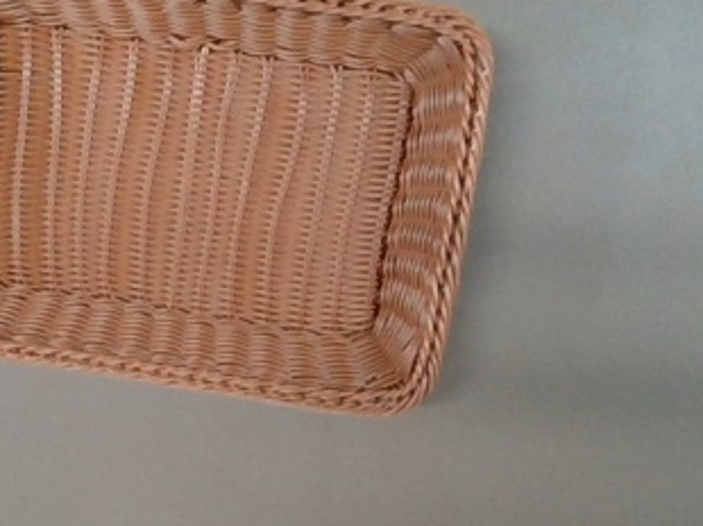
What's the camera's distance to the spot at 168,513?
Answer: Maybe 0.607 meters.
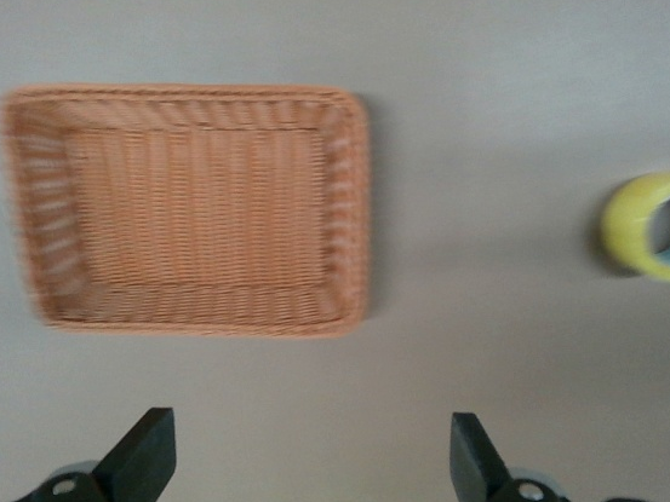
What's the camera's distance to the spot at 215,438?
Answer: Maybe 0.580 meters.
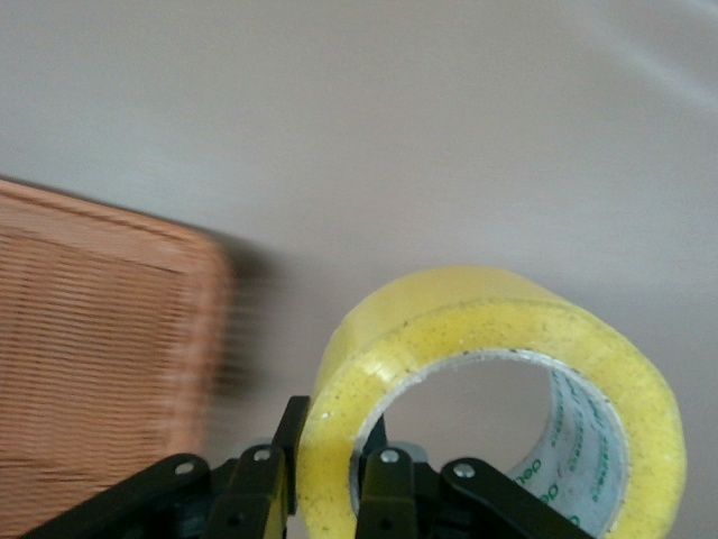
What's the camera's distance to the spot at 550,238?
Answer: Maybe 0.352 meters.
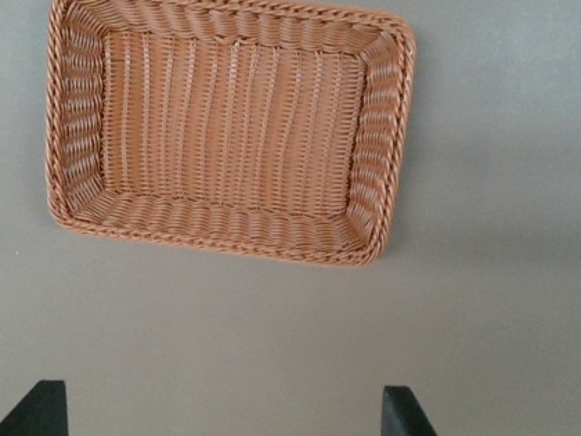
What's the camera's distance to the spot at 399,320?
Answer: Maybe 0.621 meters.
